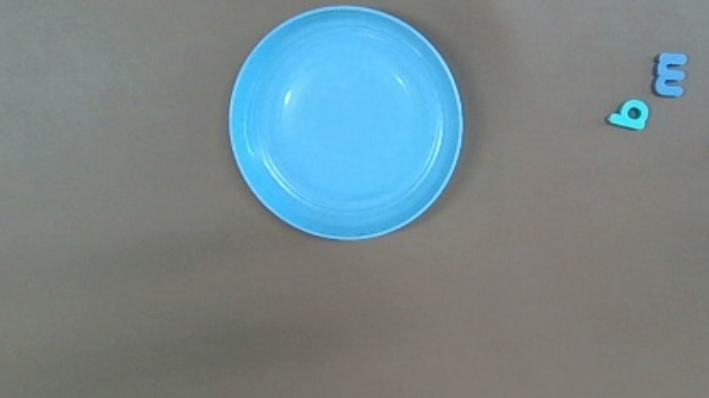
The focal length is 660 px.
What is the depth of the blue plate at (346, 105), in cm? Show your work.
Physical size ≈ 19.6 cm
Edge pixels: (229, 122), (462, 122)
Apparent size = 462 − 229 = 233 px
Depth = focal length × physical size ÷ apparent size = 660 × 19.6 ÷ 233 = 55.5 cm
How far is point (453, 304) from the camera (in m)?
0.60
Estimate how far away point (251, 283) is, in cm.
60.1
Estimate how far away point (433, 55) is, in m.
0.55
